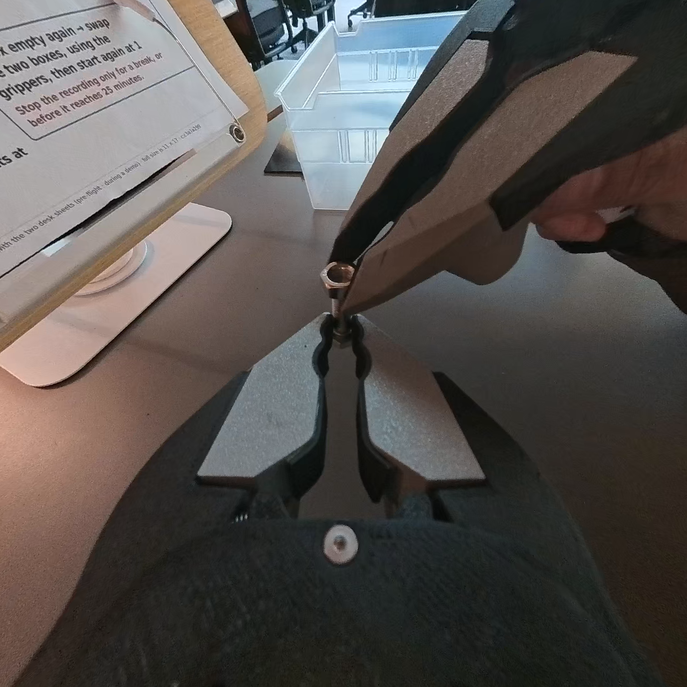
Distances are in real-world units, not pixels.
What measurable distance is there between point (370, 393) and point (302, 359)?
0.028 m

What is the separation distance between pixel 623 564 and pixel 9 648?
0.957 ft

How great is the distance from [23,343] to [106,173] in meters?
0.171

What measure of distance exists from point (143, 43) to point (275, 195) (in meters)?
0.155

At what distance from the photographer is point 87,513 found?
6.52 inches

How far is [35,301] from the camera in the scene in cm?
13.9

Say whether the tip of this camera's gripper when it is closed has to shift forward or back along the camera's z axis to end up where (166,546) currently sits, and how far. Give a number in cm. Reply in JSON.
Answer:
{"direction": "back", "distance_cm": 9.9}

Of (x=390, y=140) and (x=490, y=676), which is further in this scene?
(x=390, y=140)

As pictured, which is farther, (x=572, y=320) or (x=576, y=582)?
(x=572, y=320)

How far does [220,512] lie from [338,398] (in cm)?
13.5

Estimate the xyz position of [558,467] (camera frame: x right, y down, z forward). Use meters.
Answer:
(0.118, 0.068, 0.159)

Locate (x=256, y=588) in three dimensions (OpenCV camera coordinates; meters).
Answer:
(-0.014, 0.038, 0.045)

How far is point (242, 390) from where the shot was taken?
87 mm

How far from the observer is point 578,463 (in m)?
0.159

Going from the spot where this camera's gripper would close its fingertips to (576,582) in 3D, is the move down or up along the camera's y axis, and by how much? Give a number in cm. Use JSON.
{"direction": "down", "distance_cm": 5.6}

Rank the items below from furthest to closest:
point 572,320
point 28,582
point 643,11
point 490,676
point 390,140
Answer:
point 572,320 > point 28,582 > point 390,140 > point 643,11 > point 490,676

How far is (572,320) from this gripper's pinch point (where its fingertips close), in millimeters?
176

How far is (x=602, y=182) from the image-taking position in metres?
0.102

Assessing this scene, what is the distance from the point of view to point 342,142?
24.2 cm

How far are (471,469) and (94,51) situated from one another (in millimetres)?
285

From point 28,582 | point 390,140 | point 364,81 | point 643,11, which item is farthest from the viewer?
point 364,81

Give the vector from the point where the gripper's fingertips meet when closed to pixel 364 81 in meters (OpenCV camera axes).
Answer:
(0.026, -0.309, 0.205)

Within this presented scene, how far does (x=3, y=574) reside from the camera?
0.153 m

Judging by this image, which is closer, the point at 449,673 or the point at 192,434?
the point at 449,673

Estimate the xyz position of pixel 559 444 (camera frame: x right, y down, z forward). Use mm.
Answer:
(124, 58, 165)

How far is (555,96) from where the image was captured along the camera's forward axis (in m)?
0.076

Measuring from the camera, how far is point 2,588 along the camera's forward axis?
0.490 feet
